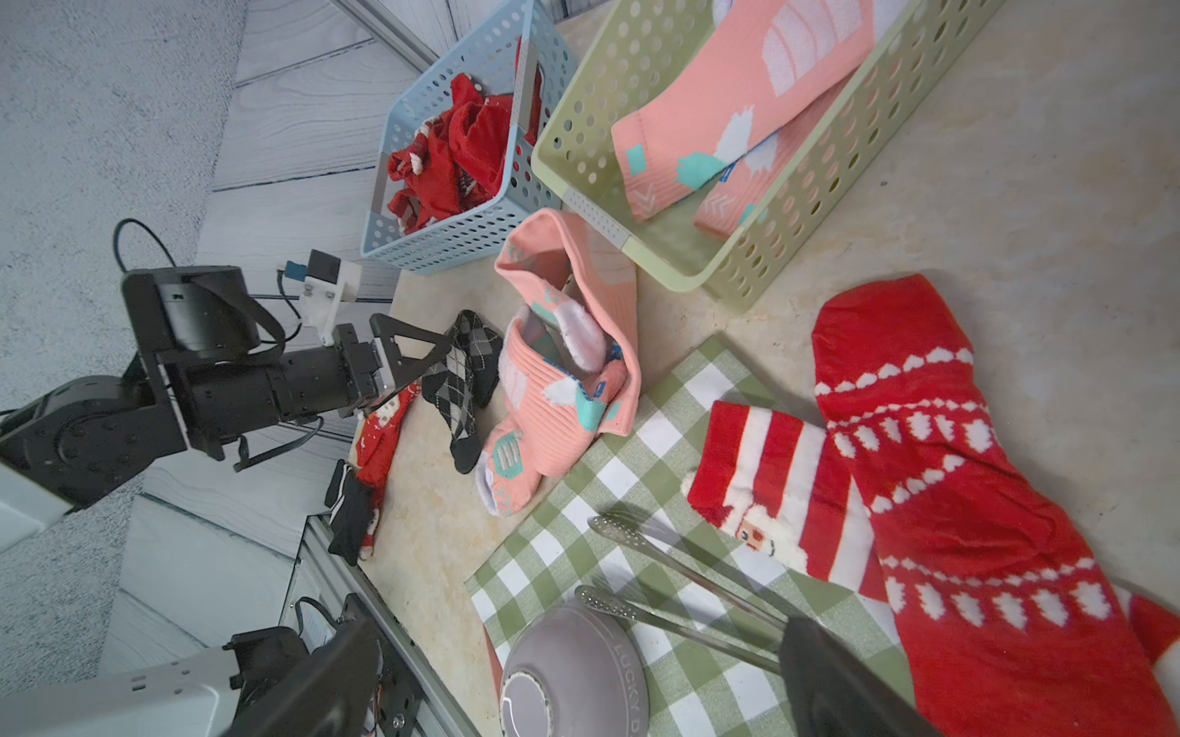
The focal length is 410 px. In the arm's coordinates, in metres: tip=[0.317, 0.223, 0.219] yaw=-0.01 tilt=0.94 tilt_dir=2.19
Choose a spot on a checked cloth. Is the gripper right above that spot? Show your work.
Checked cloth: pixel (710, 694)
Where the gripper would land: (786, 557)
Offset right in the picture ≈ -0.055 m
Offset up in the picture ≈ -0.081 m
Picture right, in the arm's axes = (cos(yaw), sin(yaw)) = (cos(-0.01), sin(-0.01)) = (1.000, -0.010)
Picture up, in the arm's axes = (-sin(yaw), cos(yaw)) = (0.010, 1.000)
Move = offset right · picture right + offset up · picture up = -0.055 · (1.000, -0.010) + (-0.081) · (0.010, 1.000) = (-0.056, -0.080) m
Goal = tip + move = (0.317, 0.223) + (-0.056, -0.080) = (0.261, 0.143) m
Distance to move = √((-0.056)² + (-0.080)²) = 0.098 m
Lined up (within 0.02 m)? 0.098 ≥ 0.02, so no
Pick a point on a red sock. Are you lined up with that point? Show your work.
Red sock: pixel (1026, 653)
Where the gripper would land: (786, 557)
Offset right in the picture ≈ 0.090 m
Offset up in the picture ≈ -0.028 m
Picture right, in the arm's axes = (cos(yaw), sin(yaw)) = (cos(-0.01), sin(-0.01)) = (1.000, -0.010)
Picture up, in the arm's axes = (-sin(yaw), cos(yaw)) = (0.010, 1.000)
Move = offset right · picture right + offset up · picture up = 0.090 · (1.000, -0.010) + (-0.028) · (0.010, 1.000) = (0.090, -0.029) m
Goal = tip + move = (0.317, 0.223) + (0.090, -0.029) = (0.407, 0.194) m
Distance to move = √(0.090² + (-0.029)²) = 0.095 m
Lined up (within 0.02 m)? 0.095 ≥ 0.02, so no
